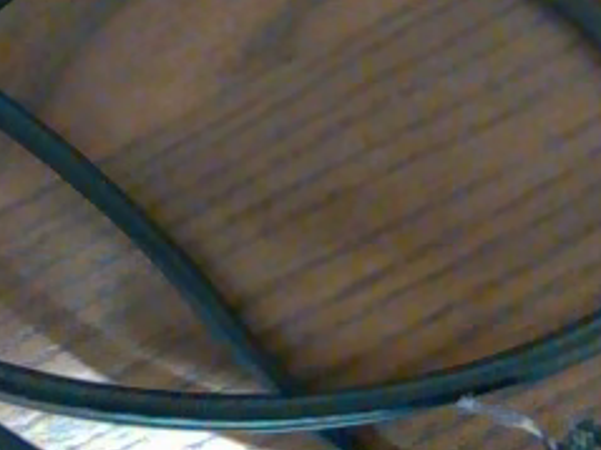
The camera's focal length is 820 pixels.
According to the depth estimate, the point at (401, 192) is 119 millimetres from the camera.
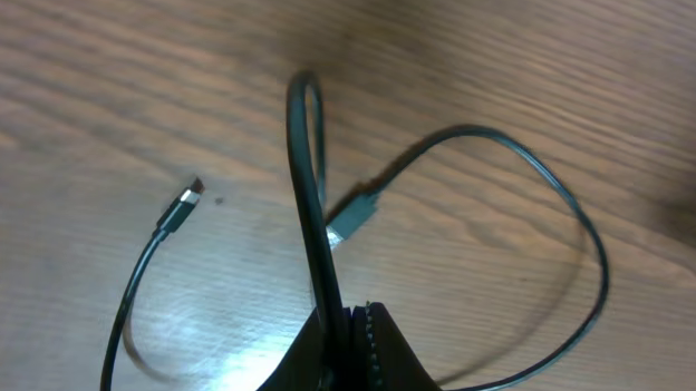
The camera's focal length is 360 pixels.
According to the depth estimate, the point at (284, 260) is 205 millimetres from the camera.
